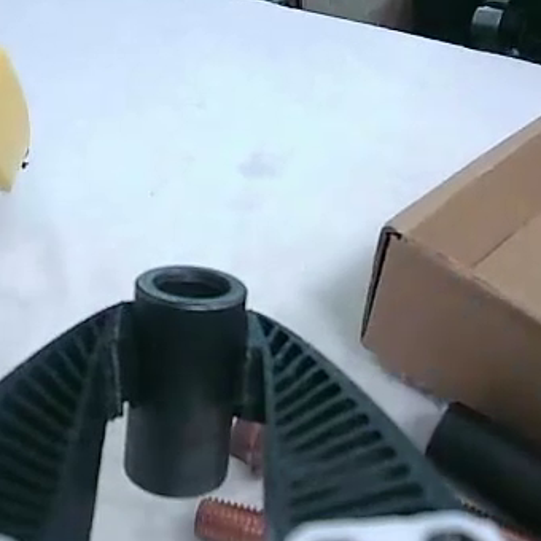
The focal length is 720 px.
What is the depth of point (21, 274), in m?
0.261
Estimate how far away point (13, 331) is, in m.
0.237
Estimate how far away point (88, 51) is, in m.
0.451
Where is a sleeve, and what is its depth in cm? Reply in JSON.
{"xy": [186, 390], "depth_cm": 12.2}
